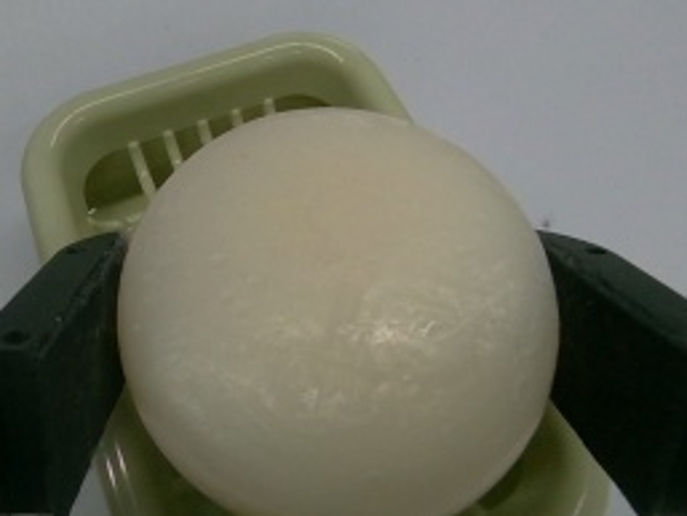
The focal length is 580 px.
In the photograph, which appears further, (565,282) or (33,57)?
(33,57)

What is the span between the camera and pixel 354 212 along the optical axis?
0.08 meters

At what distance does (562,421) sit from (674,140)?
0.405 feet

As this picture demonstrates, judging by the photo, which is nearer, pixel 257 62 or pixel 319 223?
pixel 319 223

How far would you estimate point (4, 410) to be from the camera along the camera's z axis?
0.06m

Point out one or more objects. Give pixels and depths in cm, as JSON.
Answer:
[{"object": "pale green slatted soap dish", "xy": [102, 161], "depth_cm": 13.2}, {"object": "cream round soap", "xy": [335, 327], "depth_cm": 7.2}]

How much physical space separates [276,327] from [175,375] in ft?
0.05

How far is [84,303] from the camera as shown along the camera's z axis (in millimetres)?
73

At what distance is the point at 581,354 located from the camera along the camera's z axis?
88mm

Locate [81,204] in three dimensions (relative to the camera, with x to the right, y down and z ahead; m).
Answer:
(-0.060, -0.012, 0.126)

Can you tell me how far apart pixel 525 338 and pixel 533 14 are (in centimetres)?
15.4

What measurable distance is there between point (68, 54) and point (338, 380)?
150 millimetres

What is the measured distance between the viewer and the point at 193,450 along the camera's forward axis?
0.232 ft

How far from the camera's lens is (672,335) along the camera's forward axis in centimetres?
7.4

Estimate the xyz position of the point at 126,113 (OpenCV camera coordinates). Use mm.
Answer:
(-50, -33, 128)

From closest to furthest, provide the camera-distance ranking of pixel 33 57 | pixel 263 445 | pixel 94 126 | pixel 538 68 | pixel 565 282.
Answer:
pixel 263 445 → pixel 565 282 → pixel 94 126 → pixel 33 57 → pixel 538 68

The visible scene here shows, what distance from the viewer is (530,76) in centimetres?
18.7

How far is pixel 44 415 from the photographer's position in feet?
0.21
